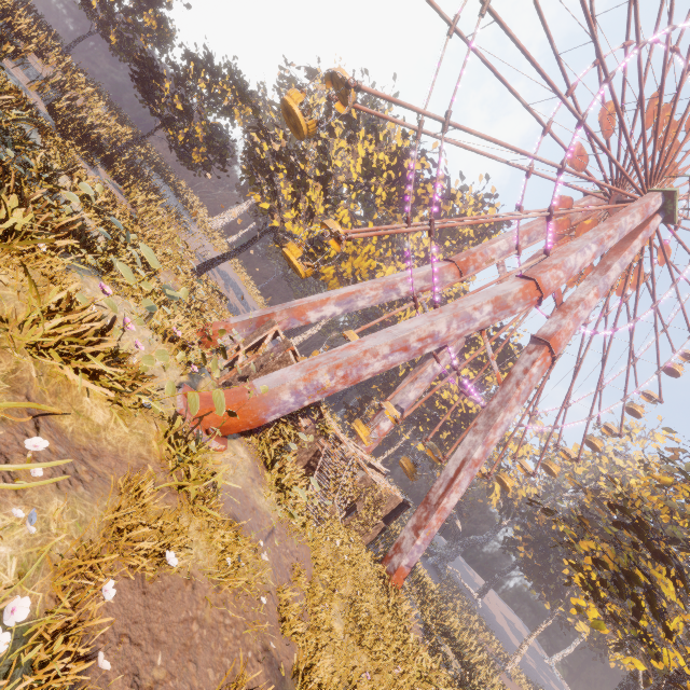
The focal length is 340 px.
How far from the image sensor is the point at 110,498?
5605 mm

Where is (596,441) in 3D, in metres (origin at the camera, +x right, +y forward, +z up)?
(23.40, 32.06, -8.97)

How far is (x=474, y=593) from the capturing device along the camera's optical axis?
71.1 metres

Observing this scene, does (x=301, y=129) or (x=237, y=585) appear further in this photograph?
(x=301, y=129)

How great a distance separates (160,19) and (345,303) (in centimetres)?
3153

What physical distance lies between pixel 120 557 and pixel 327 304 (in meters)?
16.2

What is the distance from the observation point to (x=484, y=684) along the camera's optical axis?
22.2 m

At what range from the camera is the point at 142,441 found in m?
7.76

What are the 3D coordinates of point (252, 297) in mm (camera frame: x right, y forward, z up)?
(-15413, 57688, 8022)

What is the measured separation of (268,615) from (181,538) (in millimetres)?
3188

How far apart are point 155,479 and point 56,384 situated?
2538mm

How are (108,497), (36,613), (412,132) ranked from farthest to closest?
1. (412,132)
2. (108,497)
3. (36,613)

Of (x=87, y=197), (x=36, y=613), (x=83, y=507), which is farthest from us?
(x=87, y=197)

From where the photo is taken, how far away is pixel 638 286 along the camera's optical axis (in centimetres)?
2470

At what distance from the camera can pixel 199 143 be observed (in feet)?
96.4

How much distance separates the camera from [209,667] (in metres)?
5.26

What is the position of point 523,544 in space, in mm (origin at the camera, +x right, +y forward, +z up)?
(24550, 47469, -27517)

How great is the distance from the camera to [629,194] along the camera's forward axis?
20.9 m

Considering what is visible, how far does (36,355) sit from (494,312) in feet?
52.1

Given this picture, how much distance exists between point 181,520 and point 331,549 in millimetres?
9929

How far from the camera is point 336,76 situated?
13492 mm

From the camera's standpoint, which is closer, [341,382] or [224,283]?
[341,382]

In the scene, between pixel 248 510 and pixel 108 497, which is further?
pixel 248 510
